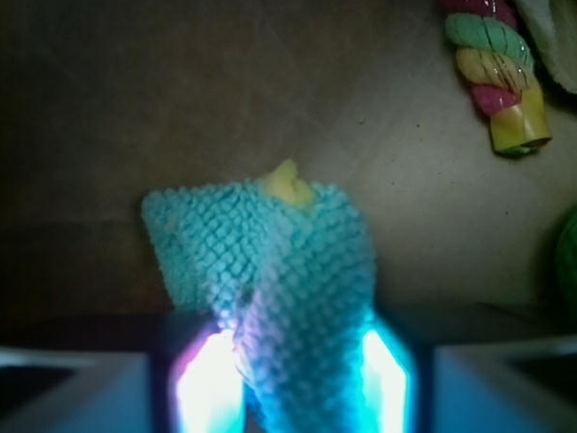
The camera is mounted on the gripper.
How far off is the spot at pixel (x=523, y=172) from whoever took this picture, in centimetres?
8.0

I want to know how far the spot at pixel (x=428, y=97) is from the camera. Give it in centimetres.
8.5

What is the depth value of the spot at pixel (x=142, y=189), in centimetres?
7.0

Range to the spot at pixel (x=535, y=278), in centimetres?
7.6

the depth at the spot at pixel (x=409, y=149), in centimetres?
8.5

